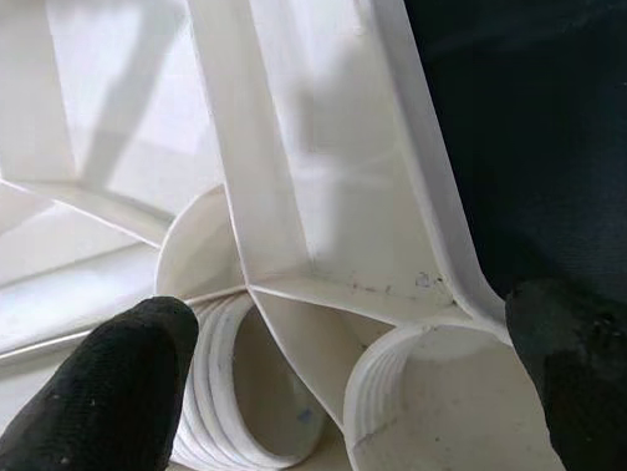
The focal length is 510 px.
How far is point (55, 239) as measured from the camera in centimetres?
22.7

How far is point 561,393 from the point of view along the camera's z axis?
74 mm

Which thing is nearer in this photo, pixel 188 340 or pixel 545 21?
pixel 188 340

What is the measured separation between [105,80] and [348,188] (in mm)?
139

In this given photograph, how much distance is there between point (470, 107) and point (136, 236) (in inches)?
4.95

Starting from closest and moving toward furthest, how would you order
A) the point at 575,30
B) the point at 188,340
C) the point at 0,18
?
the point at 188,340
the point at 575,30
the point at 0,18

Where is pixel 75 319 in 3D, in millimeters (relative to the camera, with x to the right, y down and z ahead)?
(-94, 33, 203)

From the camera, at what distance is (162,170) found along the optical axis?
0.208m

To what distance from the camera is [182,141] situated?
0.662 ft

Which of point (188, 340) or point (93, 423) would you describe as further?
point (188, 340)

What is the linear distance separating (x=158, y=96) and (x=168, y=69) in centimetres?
1.2

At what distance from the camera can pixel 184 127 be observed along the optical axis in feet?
0.660

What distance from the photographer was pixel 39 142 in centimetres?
23.7

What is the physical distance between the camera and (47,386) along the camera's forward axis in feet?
0.229

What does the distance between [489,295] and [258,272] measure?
0.063 metres

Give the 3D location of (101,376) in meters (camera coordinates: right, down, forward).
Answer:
(-0.029, 0.020, 0.071)

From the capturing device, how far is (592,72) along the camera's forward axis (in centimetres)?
12.7

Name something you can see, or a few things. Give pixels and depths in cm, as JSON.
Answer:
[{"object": "open threaded corner socket", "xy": [450, 441], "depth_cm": 12.5}]
